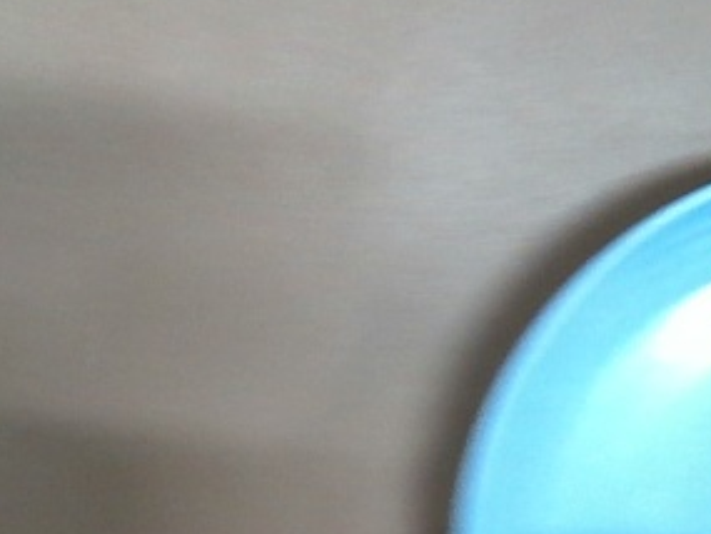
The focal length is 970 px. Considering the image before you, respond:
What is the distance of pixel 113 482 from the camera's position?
25.2 centimetres

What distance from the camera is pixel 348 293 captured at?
9.98 inches

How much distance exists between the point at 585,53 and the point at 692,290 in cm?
6.8

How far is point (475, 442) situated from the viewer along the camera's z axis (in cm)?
26.0

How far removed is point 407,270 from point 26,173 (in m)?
0.10

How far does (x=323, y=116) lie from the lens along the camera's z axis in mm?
249

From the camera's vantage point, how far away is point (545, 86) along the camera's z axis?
0.25 meters

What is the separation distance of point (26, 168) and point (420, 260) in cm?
10.2

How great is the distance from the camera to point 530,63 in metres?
0.25

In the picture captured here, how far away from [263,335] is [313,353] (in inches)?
0.55

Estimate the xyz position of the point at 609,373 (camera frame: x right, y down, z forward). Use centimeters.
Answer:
(6.8, 2.8, 25.5)

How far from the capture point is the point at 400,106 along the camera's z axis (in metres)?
0.25

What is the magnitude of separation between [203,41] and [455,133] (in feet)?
0.22

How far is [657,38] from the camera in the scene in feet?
0.84

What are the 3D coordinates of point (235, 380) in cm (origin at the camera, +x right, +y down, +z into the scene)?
(-3.1, 3.0, 25.3)

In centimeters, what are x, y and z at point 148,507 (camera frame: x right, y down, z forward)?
(-5.6, 6.5, 25.4)

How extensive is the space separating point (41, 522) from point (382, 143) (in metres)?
0.14

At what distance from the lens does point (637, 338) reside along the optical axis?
255 millimetres
